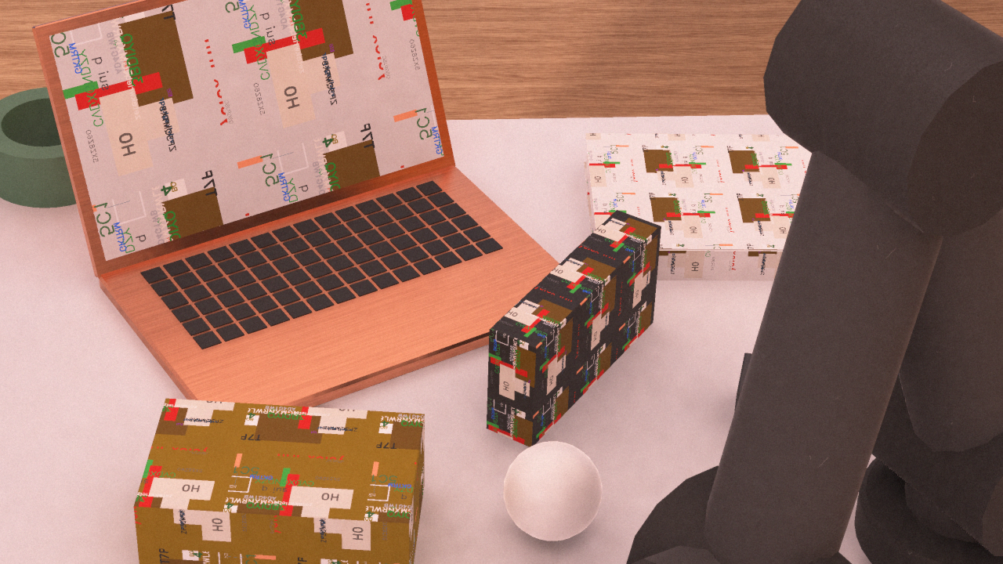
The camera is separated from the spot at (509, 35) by 3.67 m.
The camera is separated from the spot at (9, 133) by 1.81 m.
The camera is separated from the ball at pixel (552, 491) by 1.42 m.
